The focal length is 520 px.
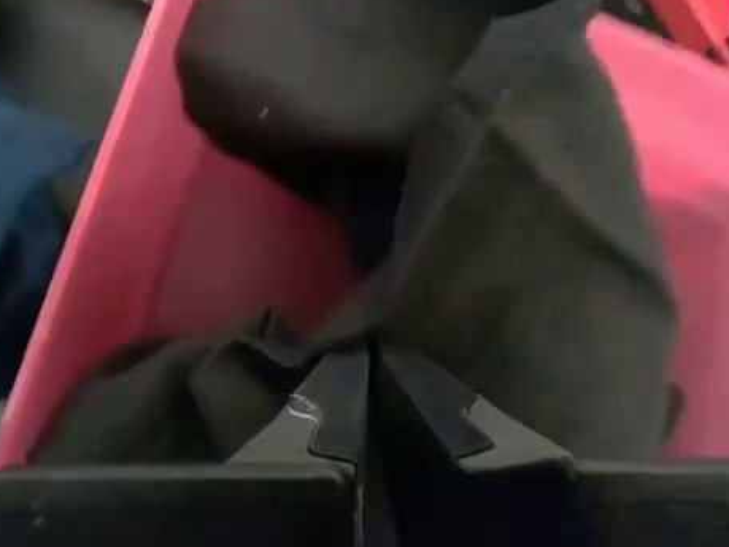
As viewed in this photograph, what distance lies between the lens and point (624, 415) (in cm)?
12.2

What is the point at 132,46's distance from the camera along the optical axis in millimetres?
159

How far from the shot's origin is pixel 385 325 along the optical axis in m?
0.103

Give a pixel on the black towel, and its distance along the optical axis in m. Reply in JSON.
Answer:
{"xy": [350, 329], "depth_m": 0.102}

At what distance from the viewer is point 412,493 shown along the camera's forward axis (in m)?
0.076

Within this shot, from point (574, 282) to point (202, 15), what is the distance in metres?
0.099

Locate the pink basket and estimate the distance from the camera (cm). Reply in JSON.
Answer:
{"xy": [221, 242], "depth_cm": 15.1}

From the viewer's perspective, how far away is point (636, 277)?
0.415 feet

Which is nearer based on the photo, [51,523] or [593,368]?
[51,523]

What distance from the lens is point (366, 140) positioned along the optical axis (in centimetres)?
10.5

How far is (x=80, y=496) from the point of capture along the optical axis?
32 mm

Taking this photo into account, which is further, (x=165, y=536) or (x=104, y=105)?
(x=104, y=105)

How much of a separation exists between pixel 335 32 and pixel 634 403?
0.347 ft

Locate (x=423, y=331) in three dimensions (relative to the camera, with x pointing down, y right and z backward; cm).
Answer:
(1.2, 1.2, -10.7)

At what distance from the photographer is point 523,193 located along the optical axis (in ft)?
0.388

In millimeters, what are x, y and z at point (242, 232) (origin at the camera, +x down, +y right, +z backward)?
(-12, -37, -153)

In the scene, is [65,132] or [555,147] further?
[555,147]

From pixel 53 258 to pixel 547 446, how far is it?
0.085m
